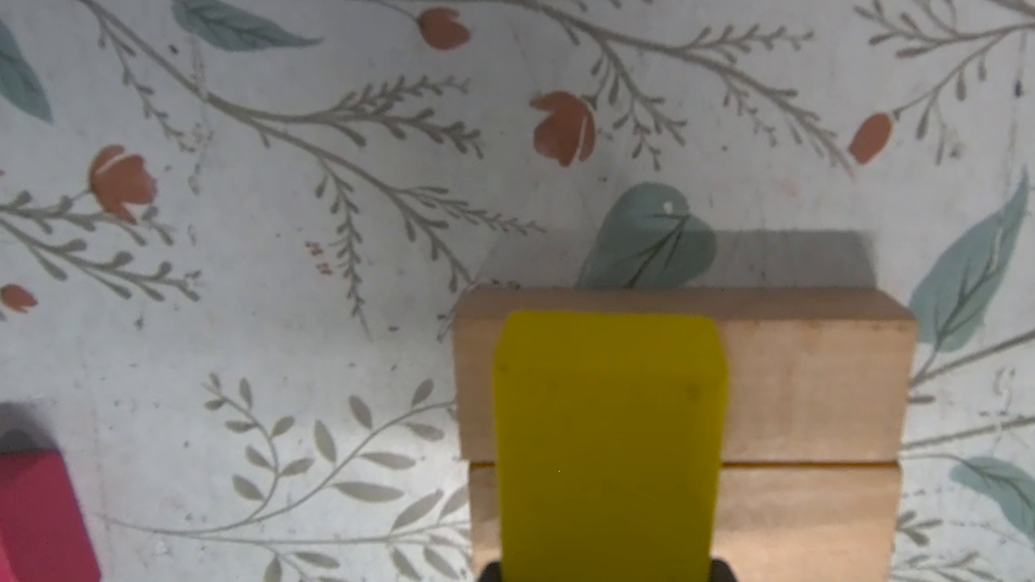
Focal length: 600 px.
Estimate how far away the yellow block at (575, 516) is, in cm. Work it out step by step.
Physical span ≈ 2.9 cm
Endpoints: (501, 515), (712, 520)
Apparent span = √((712 - 501)² + (520 - 515)²) = 211 px
Distance = focal length × physical span / apparent span = 600 × 2.9 / 211 = 8.2 cm
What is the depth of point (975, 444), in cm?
11.7
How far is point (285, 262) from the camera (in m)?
0.107
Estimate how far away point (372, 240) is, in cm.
10.6
